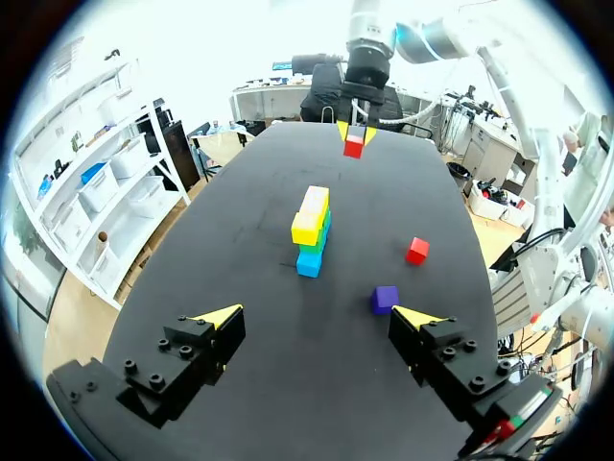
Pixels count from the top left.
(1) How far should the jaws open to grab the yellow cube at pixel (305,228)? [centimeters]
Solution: The yellow cube at pixel (305,228): about 3.2 cm.
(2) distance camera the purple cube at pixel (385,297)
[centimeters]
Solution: 24.8 cm from the camera.
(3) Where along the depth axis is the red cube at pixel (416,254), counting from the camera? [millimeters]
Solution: The depth is 298 mm.
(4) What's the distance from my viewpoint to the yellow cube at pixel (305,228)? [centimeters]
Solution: That's 24.9 cm.
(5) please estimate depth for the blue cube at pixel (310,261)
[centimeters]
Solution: Its depth is about 28.6 cm.
